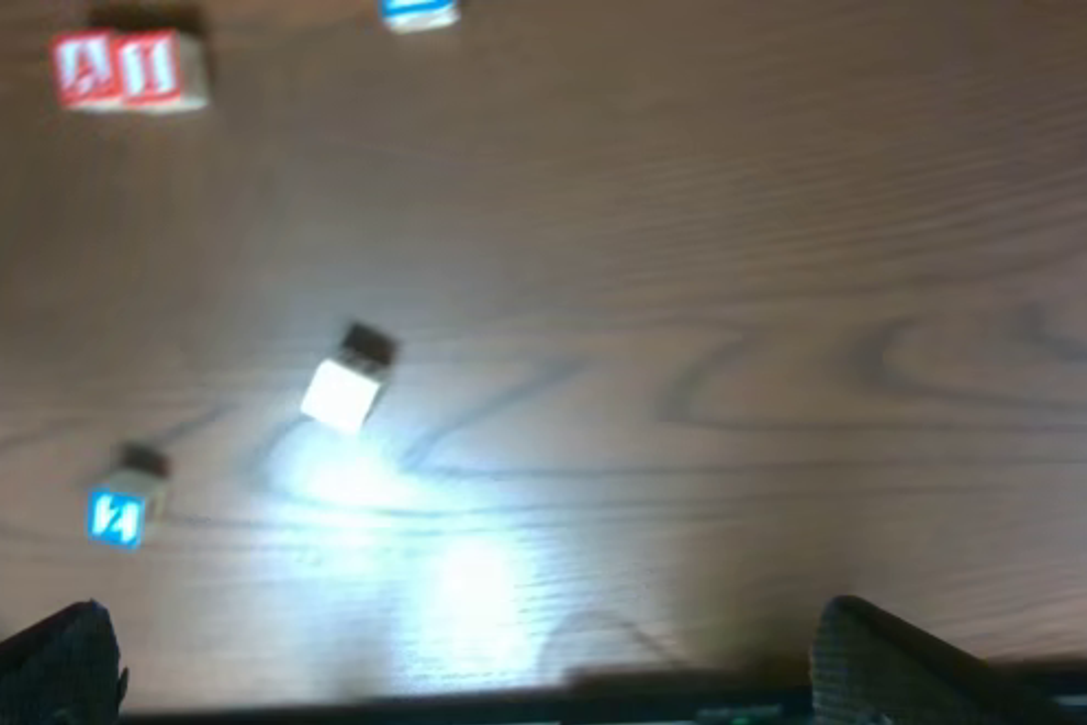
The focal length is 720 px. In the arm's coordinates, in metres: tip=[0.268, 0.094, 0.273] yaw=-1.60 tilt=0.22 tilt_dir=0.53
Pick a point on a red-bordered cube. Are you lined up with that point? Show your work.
Red-bordered cube: pixel (82, 51)
Spot straight below the gripper: (523, 326)
Error right in the picture ≈ -0.207 m
Error up in the picture ≈ 0.130 m
Picture right, in the arm's axes = (cos(yaw), sin(yaw)) = (cos(-1.60), sin(-1.60)) = (-0.029, -1.000)
Picture up, in the arm's axes = (-sin(yaw), cos(yaw)) = (1.000, -0.029)
Move = error right × picture right + error up × picture up = -0.207 × (-0.029, -1.000) + 0.130 × (1.000, -0.029) = (0.136, 0.203) m
New position = tip + move = (0.268, 0.094) + (0.136, 0.203) = (0.404, 0.297) m
Distance to move = √(0.136² + 0.203²) = 0.244 m
Lined up (within 0.02 m)? 0.244 ≥ 0.02, so no
